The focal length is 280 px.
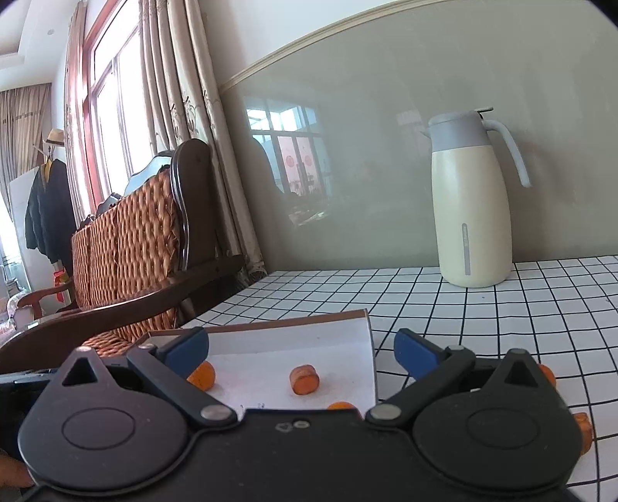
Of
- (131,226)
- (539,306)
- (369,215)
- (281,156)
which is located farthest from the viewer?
(131,226)

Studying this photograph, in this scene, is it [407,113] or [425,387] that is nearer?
[425,387]

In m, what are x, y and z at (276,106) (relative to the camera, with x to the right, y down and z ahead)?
(-0.064, -0.387, 0.644)

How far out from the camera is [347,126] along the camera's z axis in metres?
0.568

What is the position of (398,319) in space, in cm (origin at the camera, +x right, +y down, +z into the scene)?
(13.2, 7.9, 37.8)

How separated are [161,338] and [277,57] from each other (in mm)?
680

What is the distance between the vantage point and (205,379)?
29.9 cm

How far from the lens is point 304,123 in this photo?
24.45 inches

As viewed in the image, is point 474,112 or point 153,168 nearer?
point 474,112

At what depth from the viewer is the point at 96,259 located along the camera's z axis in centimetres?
114.0

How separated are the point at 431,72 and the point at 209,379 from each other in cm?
63.0

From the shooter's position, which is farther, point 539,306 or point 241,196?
point 241,196

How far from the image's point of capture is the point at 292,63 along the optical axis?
0.580m

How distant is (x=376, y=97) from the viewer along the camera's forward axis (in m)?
0.512

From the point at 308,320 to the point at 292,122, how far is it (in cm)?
49.7

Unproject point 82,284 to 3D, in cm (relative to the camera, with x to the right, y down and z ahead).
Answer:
(-130.2, 13.3, 135.0)

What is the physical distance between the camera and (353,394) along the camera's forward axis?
257 mm

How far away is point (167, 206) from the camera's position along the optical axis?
0.690 meters

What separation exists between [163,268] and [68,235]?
174.5cm

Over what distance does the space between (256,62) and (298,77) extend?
0.495ft

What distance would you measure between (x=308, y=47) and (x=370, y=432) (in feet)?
2.407

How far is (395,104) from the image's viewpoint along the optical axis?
49.5 cm

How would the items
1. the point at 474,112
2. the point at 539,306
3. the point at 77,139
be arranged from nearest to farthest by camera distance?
the point at 539,306 < the point at 474,112 < the point at 77,139
